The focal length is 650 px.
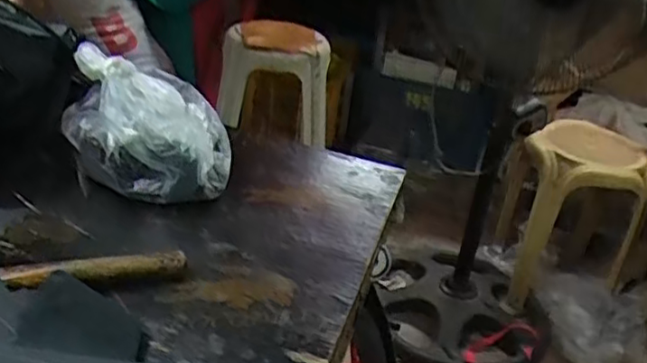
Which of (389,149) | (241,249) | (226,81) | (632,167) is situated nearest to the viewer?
(241,249)

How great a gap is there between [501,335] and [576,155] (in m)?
0.472

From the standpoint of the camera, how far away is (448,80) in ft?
7.674

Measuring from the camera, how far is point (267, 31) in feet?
6.183

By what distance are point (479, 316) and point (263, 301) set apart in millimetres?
1173

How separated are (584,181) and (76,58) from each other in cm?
115.1

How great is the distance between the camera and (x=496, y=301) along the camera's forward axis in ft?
5.262

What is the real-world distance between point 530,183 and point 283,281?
1.614 m

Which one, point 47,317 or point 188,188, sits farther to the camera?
point 188,188

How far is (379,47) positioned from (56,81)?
2260mm

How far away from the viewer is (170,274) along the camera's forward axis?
519 millimetres

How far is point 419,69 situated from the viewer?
250.2 centimetres

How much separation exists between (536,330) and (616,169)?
0.431 m

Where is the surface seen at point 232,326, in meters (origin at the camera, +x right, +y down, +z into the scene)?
(-0.069, 0.110, 0.490)

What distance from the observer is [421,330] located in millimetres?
1582

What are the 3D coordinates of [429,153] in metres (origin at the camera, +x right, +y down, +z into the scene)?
(0.396, -0.103, 2.409)

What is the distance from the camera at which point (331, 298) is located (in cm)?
53.2

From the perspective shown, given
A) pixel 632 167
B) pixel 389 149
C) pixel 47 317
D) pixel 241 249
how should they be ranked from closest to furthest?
pixel 47 317, pixel 241 249, pixel 632 167, pixel 389 149

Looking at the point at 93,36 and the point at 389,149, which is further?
the point at 389,149

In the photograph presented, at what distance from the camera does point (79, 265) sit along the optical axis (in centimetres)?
49.9

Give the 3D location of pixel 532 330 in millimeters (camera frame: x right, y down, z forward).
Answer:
(508, 363, 1563)

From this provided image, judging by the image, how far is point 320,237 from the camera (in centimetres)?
61.1

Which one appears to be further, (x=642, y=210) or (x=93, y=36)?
(x=93, y=36)
